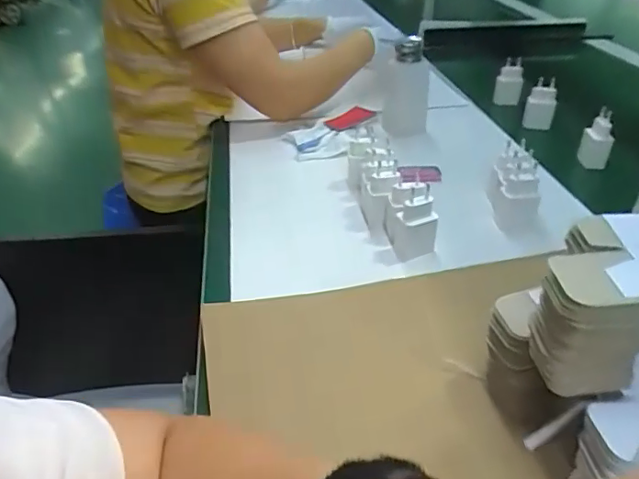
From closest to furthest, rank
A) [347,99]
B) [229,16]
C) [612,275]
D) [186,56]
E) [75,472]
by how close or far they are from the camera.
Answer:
[75,472] < [612,275] < [229,16] < [186,56] < [347,99]

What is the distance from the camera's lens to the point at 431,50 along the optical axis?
1.26m

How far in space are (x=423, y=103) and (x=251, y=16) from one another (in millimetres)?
297

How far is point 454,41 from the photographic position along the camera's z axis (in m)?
1.25

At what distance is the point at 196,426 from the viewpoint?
0.954ft

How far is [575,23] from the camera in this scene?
123.8 centimetres

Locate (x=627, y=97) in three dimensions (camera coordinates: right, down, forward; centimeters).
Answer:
(80.7, -37.3, 138.5)

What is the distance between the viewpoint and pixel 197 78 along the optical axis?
785 millimetres

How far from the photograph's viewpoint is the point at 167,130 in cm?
82.4

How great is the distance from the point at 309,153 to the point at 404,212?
24.8 centimetres

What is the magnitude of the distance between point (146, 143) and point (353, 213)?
409 millimetres

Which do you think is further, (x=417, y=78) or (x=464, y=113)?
(x=464, y=113)

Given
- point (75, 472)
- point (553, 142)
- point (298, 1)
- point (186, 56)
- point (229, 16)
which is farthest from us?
point (298, 1)

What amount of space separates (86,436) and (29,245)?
0.60 metres

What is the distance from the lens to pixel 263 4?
1.39 m

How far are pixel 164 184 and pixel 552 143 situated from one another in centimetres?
111.6

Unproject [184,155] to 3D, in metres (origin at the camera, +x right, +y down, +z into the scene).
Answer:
(-0.223, -0.139, 0.848)

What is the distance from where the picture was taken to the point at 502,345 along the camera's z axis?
381 millimetres

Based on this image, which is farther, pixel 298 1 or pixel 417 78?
pixel 298 1

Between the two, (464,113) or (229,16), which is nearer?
(229,16)

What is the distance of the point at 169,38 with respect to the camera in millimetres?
723

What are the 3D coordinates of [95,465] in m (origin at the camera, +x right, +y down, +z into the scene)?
(-0.101, 0.102, 0.231)

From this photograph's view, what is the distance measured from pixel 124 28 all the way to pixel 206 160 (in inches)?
9.15
